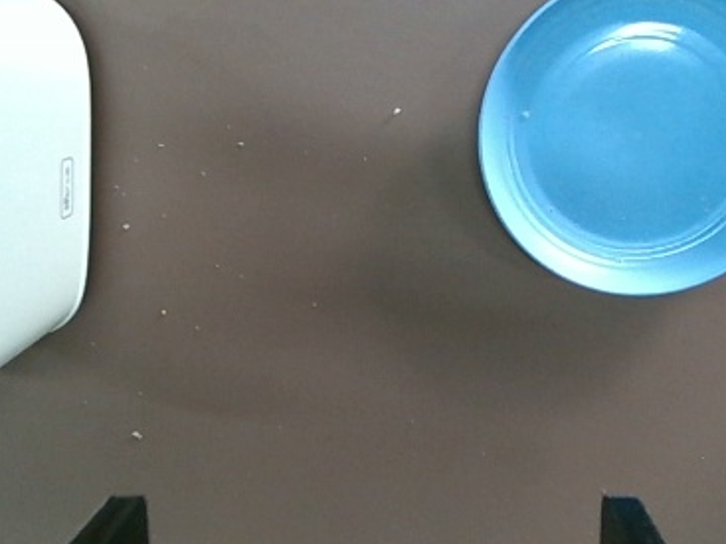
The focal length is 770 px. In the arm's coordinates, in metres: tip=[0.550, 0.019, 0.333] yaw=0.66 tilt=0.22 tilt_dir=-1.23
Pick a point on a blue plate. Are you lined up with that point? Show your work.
Blue plate: at (649, 123)
Where the gripper would land: (446, 163)
Error right in the image ≈ 0.126 m
Error up in the image ≈ 0.025 m
Image right, in the arm's axes = (cos(yaw), sin(yaw)) = (cos(0.66), sin(0.66)) = (0.790, 0.613)
Image up, in the arm's axes = (-sin(yaw), cos(yaw)) = (-0.613, 0.790)
Move = error right × image right + error up × image up = 0.126 × (0.790, 0.613) + 0.025 × (-0.613, 0.790) = (0.084, 0.097) m
New position = tip + move = (0.550, 0.019) + (0.084, 0.097) = (0.634, 0.116) m
Length of the move = √(0.084² + 0.097²) = 0.128 m
Lined up (within 0.02 m)? 0.128 ≥ 0.02, so no
